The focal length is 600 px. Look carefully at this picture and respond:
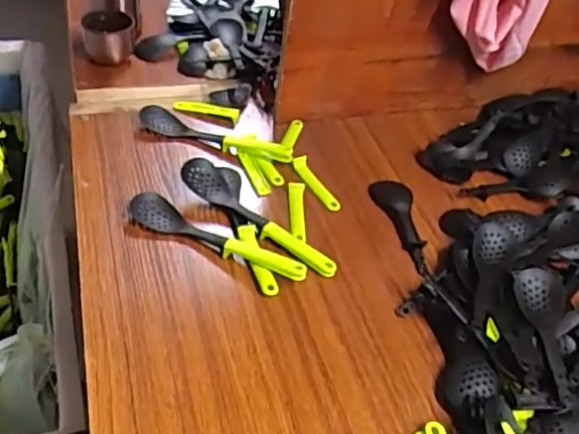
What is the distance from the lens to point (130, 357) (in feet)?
1.499

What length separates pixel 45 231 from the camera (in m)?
0.827

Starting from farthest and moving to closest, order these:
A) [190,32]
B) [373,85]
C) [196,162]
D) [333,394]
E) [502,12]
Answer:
[190,32], [373,85], [502,12], [196,162], [333,394]

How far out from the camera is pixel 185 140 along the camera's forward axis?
2.163 ft

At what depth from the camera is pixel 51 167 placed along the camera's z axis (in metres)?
0.920

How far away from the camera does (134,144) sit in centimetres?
65.3

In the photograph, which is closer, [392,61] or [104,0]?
[392,61]

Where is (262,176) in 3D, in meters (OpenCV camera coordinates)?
(-0.029, -0.043, 0.642)

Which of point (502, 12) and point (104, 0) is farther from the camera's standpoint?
point (104, 0)

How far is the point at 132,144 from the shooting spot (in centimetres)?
65.5

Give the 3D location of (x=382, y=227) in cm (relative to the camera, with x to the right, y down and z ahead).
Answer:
(9.3, 1.0, 61.3)

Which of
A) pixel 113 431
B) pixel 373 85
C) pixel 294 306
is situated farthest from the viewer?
pixel 373 85

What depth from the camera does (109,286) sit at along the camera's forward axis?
1.636ft

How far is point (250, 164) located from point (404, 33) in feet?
0.768

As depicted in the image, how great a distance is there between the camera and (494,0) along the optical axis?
0.652 metres

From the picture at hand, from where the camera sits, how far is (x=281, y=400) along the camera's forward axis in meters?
0.446

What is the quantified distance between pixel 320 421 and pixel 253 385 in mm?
56

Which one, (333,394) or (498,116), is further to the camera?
(498,116)

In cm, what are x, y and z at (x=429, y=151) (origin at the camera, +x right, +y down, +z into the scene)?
(15.8, -7.4, 69.4)

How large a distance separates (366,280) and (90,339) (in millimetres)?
245

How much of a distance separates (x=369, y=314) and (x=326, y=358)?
0.062 meters

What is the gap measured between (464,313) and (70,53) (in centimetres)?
54.1

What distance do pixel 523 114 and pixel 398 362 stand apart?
395mm
